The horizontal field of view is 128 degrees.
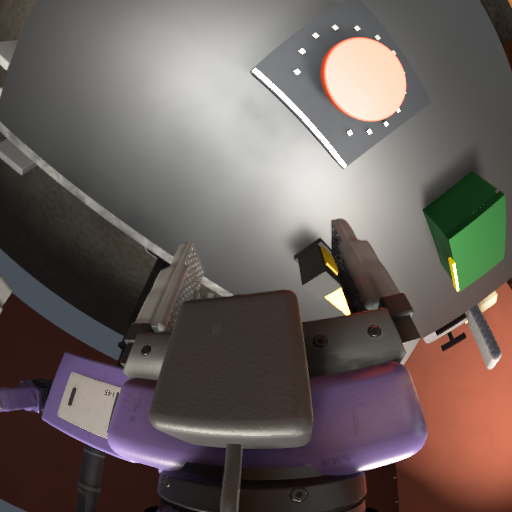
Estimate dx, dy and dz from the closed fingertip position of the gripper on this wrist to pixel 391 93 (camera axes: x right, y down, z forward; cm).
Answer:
(14.3, -17.2, 1.6)

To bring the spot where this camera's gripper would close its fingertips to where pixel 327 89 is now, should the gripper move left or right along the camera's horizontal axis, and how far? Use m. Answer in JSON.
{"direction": "right", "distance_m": 0.069}

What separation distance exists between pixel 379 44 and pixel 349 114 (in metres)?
0.094

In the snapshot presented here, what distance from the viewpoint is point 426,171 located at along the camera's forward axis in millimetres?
332

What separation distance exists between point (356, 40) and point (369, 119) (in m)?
0.092

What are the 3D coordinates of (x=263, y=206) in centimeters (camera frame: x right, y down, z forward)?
(1.3, -8.9, 40.5)

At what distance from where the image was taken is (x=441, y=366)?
4.784ft

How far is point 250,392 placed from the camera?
0.036m

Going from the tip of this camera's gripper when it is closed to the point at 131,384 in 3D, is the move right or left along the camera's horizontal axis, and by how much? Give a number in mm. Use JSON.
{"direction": "left", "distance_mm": 47}

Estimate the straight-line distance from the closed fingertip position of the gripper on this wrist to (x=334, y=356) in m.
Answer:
0.106

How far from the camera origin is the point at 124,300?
6.305 ft

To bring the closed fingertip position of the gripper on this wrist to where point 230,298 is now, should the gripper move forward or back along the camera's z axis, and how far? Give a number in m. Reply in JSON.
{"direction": "back", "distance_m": 0.101}

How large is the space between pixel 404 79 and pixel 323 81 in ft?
0.316

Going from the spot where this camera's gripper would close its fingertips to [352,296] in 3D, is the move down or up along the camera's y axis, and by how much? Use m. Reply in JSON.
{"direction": "down", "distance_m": 0.028}

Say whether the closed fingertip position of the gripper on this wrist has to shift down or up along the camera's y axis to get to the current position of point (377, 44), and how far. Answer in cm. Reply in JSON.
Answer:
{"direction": "up", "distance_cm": 21.3}

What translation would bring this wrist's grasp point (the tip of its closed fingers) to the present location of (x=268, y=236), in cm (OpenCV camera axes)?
(1.9, -3.2, 29.0)

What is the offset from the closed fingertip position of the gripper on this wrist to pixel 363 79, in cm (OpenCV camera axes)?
(10.7, -17.8, 1.2)

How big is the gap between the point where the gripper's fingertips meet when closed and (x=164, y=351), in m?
0.103

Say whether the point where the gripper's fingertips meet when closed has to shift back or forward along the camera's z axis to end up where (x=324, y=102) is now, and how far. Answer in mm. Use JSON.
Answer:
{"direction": "forward", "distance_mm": 72}

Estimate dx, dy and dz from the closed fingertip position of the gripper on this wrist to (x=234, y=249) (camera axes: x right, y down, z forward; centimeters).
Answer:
(-5.0, -0.7, 31.4)
